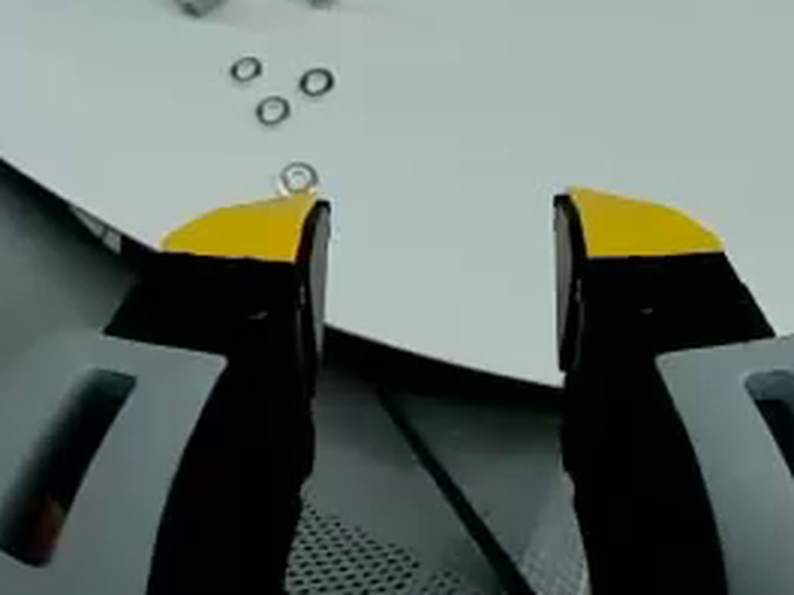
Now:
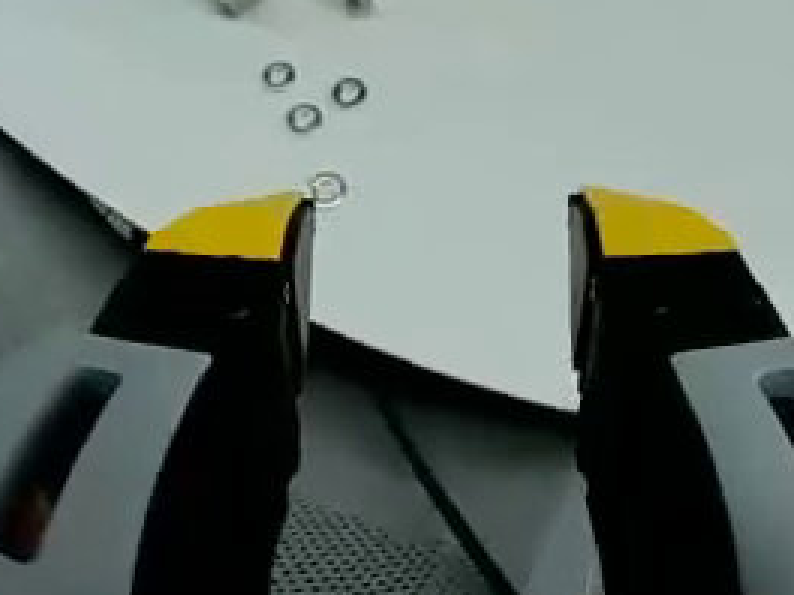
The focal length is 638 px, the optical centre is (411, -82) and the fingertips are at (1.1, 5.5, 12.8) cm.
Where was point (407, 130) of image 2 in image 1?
[380, 123]
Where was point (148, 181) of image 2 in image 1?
[124, 185]
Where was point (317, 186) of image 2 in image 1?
[290, 177]
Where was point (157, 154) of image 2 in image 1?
[135, 161]
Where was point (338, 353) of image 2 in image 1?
[341, 349]
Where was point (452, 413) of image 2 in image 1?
[453, 401]
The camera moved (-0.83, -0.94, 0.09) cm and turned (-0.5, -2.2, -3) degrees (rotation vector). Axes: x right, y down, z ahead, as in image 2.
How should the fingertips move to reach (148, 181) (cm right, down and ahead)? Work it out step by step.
Match in image 1: (124, 185)
Lens distortion: large, but it mostly cancels out here
Corrected for the turn = (124, 185) rotated by (0.5, 2.2, 3) degrees = (141, 160)
Parallax in y = 160 - 181 = -21 px
Pixels from centre = 160 - (-82) = 242 px
Depth = (focal length * move down - pixels from centre * move ahead) / parallax = (638 * (-0.94) - 242 * 0.09) / (-21) = (-599.72 - 21.78) / (-21) = -621.5 / (-21) = 29.6 cm
Right of the camera: about -13.9 cm
Down from the camera: about 13.9 cm
From the fingertips = (right, down, depth) - fingertips = (-13.9, 13.9, 29.6) - (1.1, 5.5, 12.8) = (-15.0, 8.4, 16.8) cm
Between the fingers? no
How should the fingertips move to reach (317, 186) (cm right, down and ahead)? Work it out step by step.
Match in image 1: (290, 177)
Lens distortion: too large to triangulate
Depth: about 28.5 cm
Right of the camera: about -4.5 cm
Down from the camera: about 12.9 cm
From the fingertips = (right, down, depth) - fingertips = (-4.5, 12.9, 28.5) - (1.1, 5.5, 12.8) = (-5.6, 7.4, 15.7) cm
Between the fingers? no
